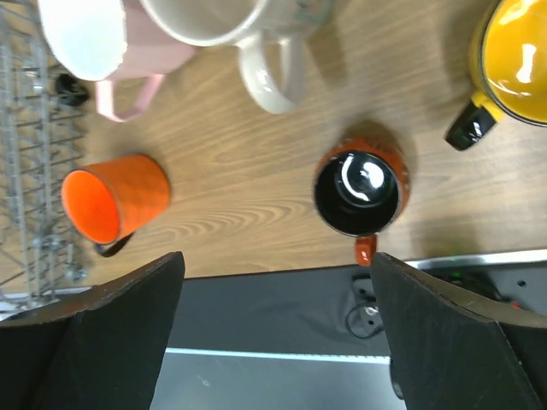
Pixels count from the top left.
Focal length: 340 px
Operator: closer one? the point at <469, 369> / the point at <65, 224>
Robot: The point at <469, 369>
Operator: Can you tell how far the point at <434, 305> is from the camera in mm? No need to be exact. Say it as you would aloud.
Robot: Eighty-nine millimetres
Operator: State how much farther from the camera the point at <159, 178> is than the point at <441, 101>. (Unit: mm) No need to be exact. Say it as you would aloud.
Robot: One hundred twenty-nine millimetres
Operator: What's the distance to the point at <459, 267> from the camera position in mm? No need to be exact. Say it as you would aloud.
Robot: Three hundred sixteen millimetres
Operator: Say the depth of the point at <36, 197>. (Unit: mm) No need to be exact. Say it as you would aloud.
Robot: Five hundred thirty-one millimetres
